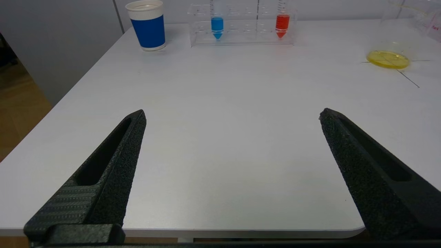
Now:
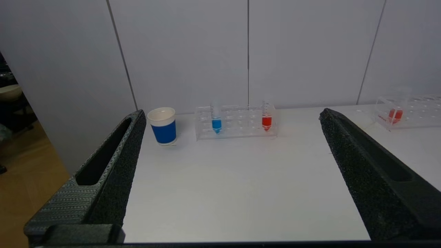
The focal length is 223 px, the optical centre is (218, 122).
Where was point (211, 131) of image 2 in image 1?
[209, 34]
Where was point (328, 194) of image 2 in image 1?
[363, 101]
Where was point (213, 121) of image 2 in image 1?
[213, 19]
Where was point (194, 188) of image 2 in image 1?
[185, 91]
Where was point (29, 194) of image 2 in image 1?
[17, 128]
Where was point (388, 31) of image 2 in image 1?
out of view
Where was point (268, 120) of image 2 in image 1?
[285, 20]
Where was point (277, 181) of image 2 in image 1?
[295, 86]
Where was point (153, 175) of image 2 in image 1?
[132, 78]
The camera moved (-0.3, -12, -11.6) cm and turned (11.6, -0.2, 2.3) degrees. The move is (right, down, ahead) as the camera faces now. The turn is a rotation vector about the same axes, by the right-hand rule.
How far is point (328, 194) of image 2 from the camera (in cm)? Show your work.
In image 1: (363, 101)
Lens distortion: small
With the camera's turn undone = (363, 101) rotated by (-11.6, 0.2, -2.3) degrees = (364, 140)
Shift in y = 140 − 194 = -54 px
Pixels from centre = 140 − 122 = 18 px
Depth = (focal length × move down − pixels from centre × move ahead) / shift = (223 × (-12) − 18 × (-11.6)) / (-54) = (-2676 − (-208.8)) / (-54) = -2467.2 / (-54) = 45.7 cm
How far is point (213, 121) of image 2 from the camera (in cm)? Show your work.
In image 1: (213, 19)
Lens distortion: small
With the camera's turn undone = (213, 19) rotated by (-11.6, 0.2, -2.3) degrees = (211, 70)
Shift in y = 70 − 121 = -51 px
Pixels from centre = 70 − 122 = -52 px
Depth = (focal length × move down − pixels from centre × move ahead) / shift = (223 × (-12) − (-52) × (-11.6)) / (-51) = (-2676 − 603.2) / (-51) = -3279.2 / (-51) = 64.3 cm
